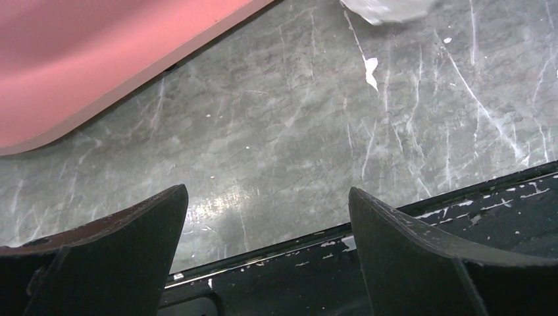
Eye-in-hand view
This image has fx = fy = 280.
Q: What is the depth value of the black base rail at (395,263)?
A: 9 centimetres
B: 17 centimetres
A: A
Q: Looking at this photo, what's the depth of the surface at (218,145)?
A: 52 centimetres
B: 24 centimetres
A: B
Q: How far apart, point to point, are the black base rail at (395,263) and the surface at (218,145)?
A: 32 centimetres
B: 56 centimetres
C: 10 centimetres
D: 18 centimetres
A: D
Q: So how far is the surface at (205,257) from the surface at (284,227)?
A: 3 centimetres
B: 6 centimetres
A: B
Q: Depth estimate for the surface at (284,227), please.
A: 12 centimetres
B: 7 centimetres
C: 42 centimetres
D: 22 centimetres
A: D
